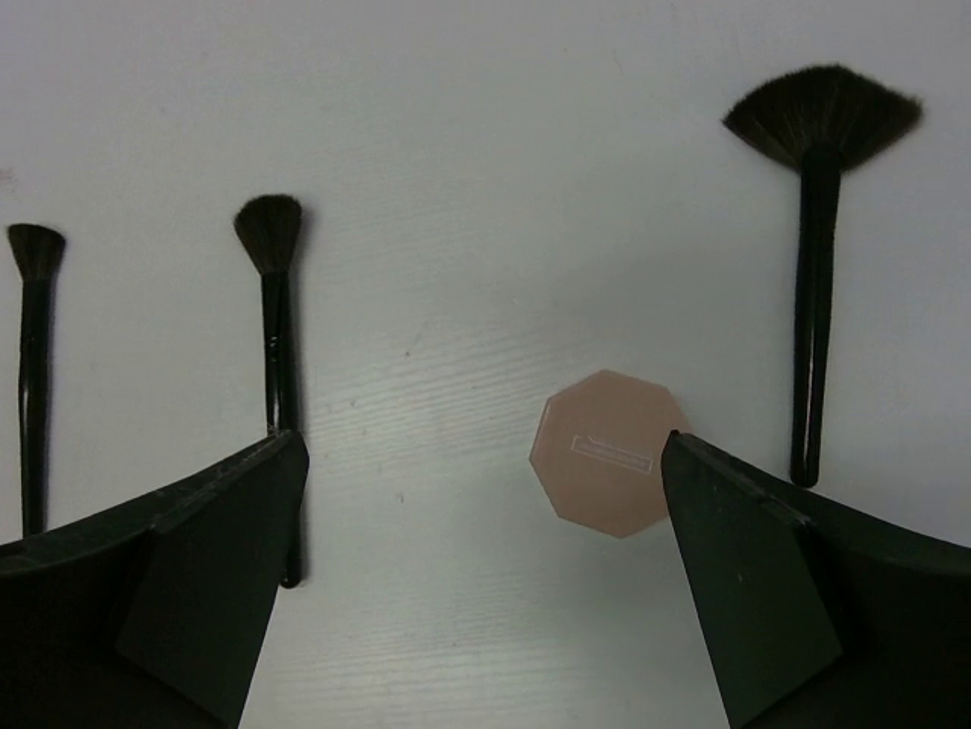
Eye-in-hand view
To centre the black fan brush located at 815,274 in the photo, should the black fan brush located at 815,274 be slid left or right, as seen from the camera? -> left
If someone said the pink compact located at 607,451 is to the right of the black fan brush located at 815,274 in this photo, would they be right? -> no
